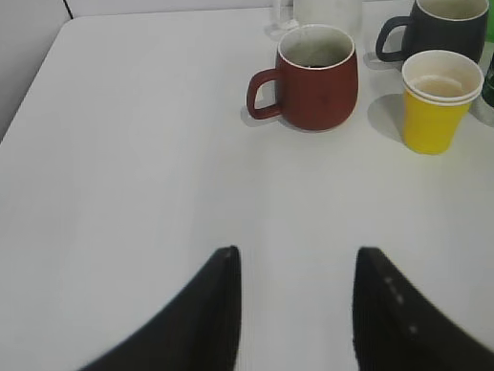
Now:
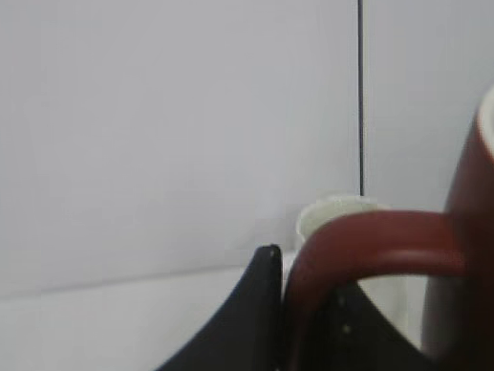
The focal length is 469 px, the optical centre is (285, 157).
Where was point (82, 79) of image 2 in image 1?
out of view
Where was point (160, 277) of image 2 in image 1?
[201, 2]
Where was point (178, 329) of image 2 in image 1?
[215, 30]
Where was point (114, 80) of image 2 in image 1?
out of view
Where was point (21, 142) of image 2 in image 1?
out of view
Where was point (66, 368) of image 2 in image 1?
[149, 44]
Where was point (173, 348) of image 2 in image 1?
[213, 39]
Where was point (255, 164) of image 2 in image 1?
out of view
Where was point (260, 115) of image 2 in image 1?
out of view
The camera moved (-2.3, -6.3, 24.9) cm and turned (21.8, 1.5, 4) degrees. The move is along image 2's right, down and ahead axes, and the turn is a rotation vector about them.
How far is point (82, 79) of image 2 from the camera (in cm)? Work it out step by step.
In image 1: out of view, so can't triangulate
Depth: about 37.1 cm
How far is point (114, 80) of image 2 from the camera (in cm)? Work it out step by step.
In image 1: out of view, so can't triangulate
Depth: about 37.4 cm
